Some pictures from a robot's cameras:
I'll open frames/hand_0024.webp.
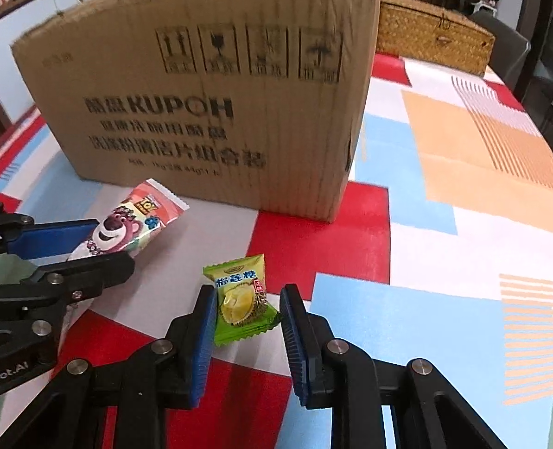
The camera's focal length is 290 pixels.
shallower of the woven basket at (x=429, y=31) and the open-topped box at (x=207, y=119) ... open-topped box
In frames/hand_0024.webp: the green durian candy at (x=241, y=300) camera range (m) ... 0.118
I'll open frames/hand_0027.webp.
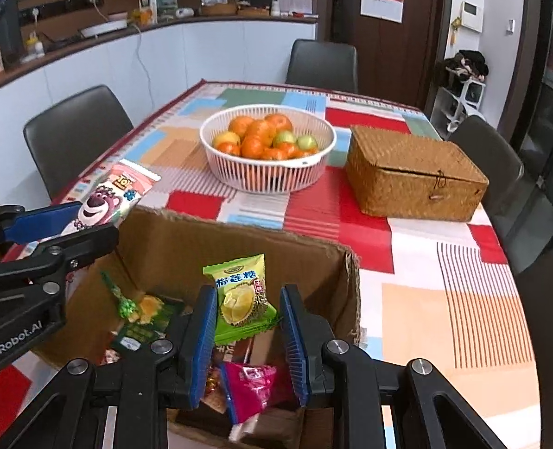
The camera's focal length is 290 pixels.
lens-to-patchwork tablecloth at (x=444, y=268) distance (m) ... 0.382
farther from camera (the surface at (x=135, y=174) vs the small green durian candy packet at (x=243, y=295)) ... surface at (x=135, y=174)
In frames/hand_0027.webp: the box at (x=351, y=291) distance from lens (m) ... 0.182
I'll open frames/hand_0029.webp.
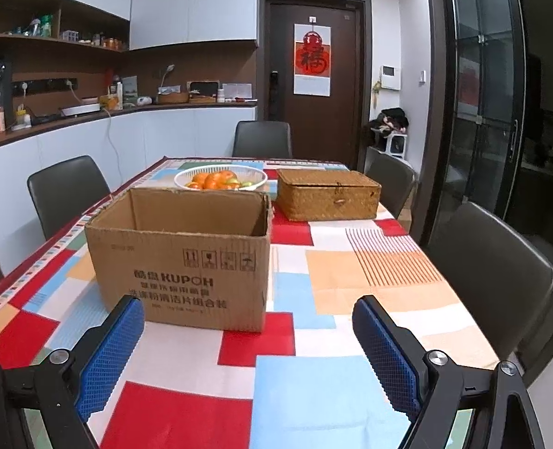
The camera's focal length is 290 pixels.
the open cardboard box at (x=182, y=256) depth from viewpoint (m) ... 0.302
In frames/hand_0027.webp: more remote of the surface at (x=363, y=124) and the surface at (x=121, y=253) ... surface at (x=363, y=124)
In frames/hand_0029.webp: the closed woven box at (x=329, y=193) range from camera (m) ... 0.679
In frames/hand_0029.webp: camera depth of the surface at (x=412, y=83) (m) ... 1.889
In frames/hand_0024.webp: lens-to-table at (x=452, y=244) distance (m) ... 0.187
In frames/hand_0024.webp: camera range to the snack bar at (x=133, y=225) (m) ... 0.142
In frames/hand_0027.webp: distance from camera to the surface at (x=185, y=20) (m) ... 1.467
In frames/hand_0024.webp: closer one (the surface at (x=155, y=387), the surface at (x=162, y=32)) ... surface at (x=155, y=387)
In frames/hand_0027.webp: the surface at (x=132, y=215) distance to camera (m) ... 0.221
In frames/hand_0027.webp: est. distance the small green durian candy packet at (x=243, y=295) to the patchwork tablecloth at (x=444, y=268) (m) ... 0.385
